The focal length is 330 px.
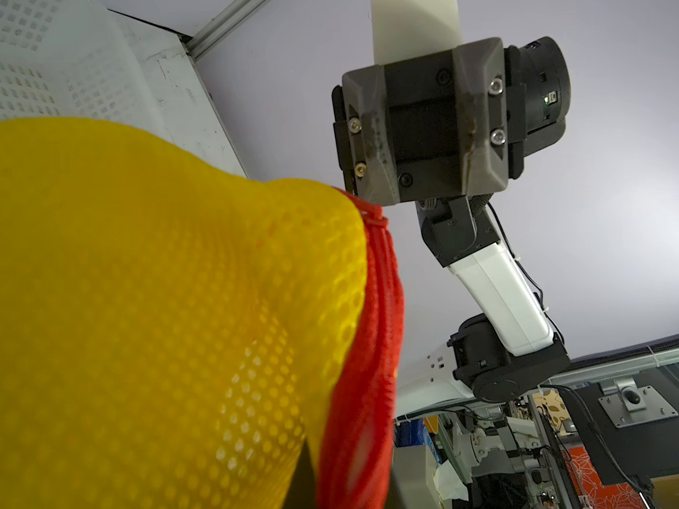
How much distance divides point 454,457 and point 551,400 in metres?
0.580

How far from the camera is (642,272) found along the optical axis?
651 millimetres

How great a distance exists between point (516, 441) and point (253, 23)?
116.4cm

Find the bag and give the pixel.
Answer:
(115, 331)

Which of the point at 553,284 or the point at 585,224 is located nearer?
the point at 585,224

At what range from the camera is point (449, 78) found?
6.38 inches

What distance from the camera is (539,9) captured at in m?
0.565

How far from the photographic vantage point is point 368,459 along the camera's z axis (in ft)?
0.225

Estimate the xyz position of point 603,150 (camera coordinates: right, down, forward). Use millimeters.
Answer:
(502, -186, 603)

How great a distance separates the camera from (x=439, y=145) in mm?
178

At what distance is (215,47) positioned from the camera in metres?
0.773

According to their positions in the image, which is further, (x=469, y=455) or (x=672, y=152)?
(x=469, y=455)

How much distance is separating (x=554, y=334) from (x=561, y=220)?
382 mm

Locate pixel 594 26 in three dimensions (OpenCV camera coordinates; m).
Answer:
(0.447, -0.374, 0.549)

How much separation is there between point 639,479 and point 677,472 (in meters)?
0.063

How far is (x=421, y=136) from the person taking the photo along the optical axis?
0.586 feet

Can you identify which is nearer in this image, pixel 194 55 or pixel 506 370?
pixel 506 370

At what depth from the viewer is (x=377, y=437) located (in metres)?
0.071
